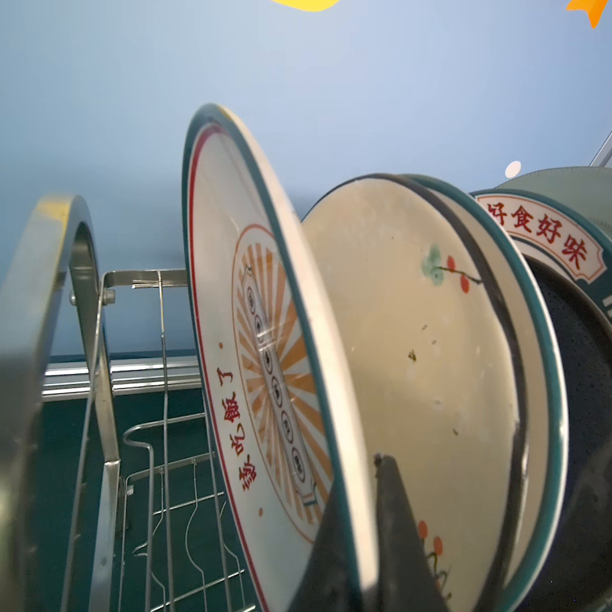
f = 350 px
* **end effector lateral offset to the dish rack at [10, 374]:** Left by 8.5 centimetres.
* **end effector lateral offset to the orange-sunburst plate at [264, 347]:** Left by 4.0 centimetres.
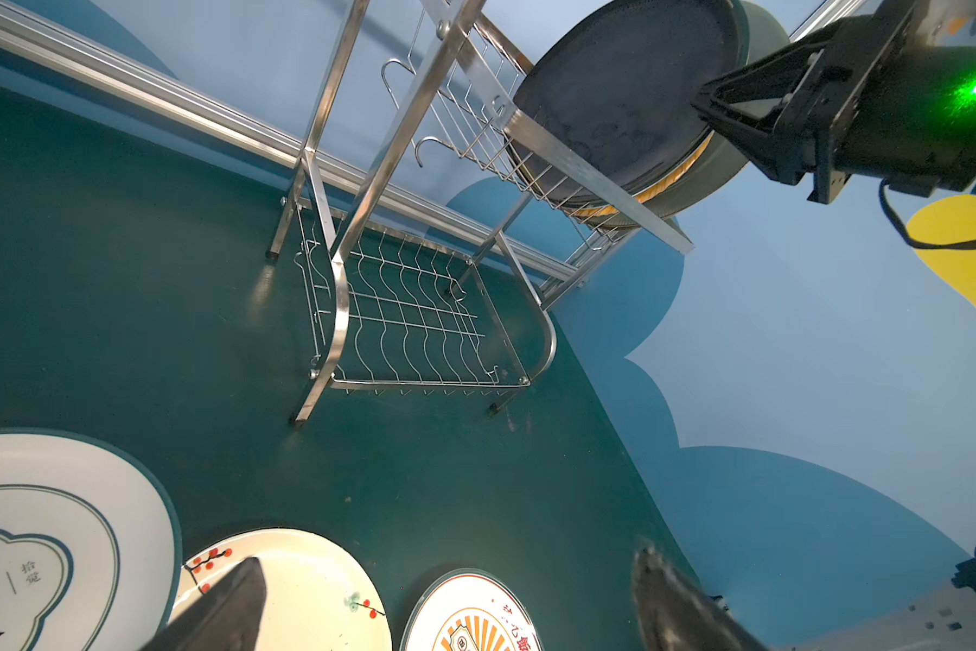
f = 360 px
* **end effector lateral offset to the cloud plate at [19, 536]:** Left by 26.3 centimetres.
* **end effector lateral offset to the black plate at [611, 95]:** Right by 16.0 centimetres.
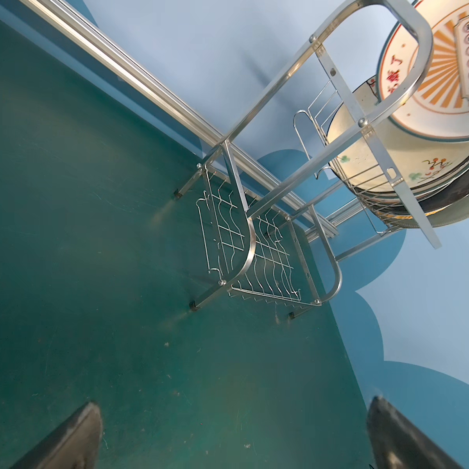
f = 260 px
* **end effector lateral offset to the dish rack at [250, 243]:** Right by 2.4 centimetres.
* **end effector lateral offset to the orange-sunburst plate at [466, 61]:** Right by 26.6 centimetres.
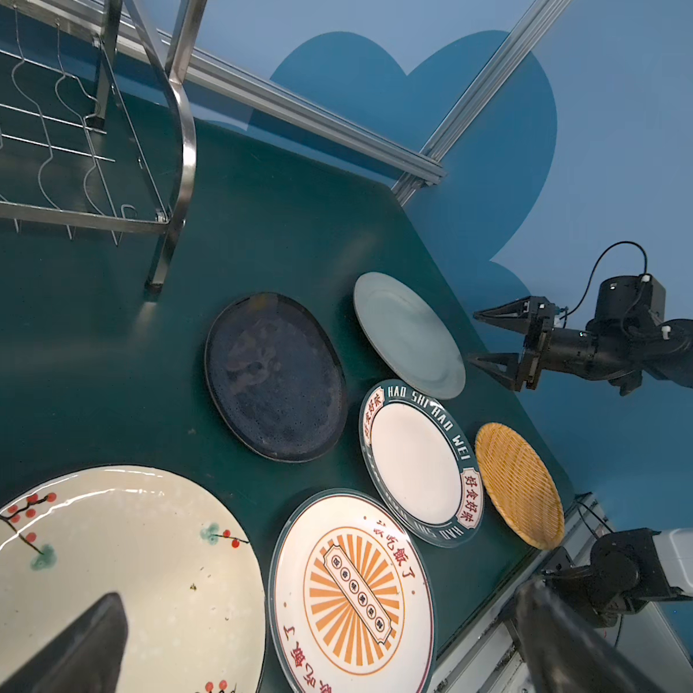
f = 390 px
* **end effector lateral offset to the cream floral plate at [135, 558]:** Left by 12.3 centimetres.
